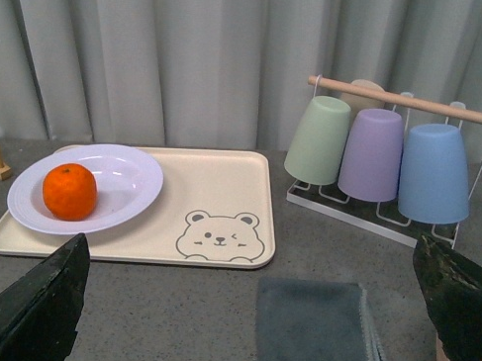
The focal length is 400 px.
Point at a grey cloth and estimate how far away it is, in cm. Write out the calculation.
Position in the image: (316, 334)
Endpoints: (255, 332), (377, 332)
Size in pixels = 377 − 255 = 122 px
Real size ≈ 12.4 cm
Depth = focal length × real size ÷ size in pixels = 400 × 12.4 ÷ 122 = 40.7 cm
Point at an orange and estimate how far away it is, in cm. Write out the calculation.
Position in the image: (69, 190)
Endpoints: (43, 192), (96, 192)
Size in pixels = 96 − 43 = 53 px
Real size ≈ 7.0 cm
Depth = focal length × real size ÷ size in pixels = 400 × 7.0 ÷ 53 = 52.8 cm
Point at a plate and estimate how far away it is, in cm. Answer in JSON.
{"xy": [127, 182], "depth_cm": 64.8}
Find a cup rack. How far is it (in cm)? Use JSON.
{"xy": [353, 217], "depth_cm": 55.7}
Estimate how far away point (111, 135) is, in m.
0.762
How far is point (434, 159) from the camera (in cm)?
45.3
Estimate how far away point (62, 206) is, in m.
0.526
